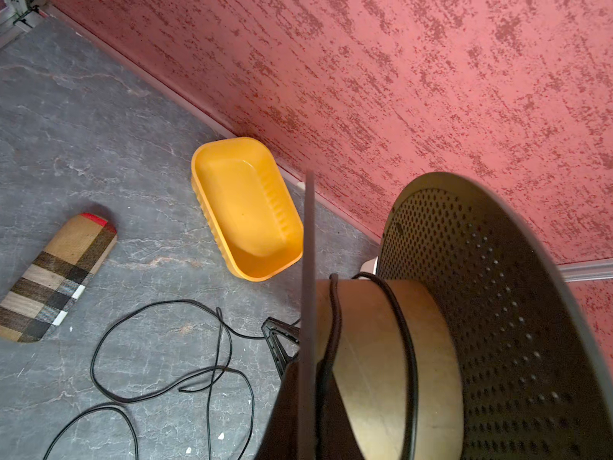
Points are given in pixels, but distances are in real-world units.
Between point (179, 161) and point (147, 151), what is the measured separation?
5.1 cm

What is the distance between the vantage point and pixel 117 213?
406 mm

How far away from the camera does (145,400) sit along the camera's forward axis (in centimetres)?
36.9

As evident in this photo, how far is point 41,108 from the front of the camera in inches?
15.07

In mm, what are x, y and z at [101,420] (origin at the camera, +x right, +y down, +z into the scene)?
(-269, 234, 343)

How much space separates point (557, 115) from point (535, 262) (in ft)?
1.448

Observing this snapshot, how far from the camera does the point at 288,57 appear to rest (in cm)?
40.2

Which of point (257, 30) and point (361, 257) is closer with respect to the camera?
point (257, 30)

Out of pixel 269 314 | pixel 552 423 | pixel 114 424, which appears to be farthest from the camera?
pixel 269 314

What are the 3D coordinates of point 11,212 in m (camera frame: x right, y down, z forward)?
(-0.386, -0.022, 0.340)

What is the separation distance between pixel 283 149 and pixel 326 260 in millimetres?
260

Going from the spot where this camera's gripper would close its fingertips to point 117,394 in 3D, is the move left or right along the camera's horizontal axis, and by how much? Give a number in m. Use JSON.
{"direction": "left", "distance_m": 0.259}

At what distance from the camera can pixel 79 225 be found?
0.348 meters

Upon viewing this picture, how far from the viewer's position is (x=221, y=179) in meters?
0.514

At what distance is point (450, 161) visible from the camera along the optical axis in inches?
18.86

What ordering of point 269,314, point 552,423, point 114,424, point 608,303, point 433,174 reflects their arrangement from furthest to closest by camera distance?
point 608,303
point 269,314
point 114,424
point 433,174
point 552,423

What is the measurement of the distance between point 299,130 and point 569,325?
508 millimetres

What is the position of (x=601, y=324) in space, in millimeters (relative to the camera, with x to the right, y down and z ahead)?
(678, 203, 592)

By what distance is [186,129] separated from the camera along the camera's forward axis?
0.502m

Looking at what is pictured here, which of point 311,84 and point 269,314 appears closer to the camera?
point 311,84

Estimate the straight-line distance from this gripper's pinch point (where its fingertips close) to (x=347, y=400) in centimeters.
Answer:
1.8

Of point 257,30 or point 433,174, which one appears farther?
point 257,30

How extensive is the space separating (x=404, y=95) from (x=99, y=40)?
1.740 ft

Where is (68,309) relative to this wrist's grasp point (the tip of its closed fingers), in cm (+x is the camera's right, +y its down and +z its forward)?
(-30.3, 4.5, 23.8)

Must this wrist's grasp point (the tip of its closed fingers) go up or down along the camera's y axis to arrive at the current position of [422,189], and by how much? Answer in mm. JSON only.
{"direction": "up", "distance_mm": 70}

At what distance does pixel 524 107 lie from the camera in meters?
0.366

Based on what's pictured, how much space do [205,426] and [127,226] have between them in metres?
0.318
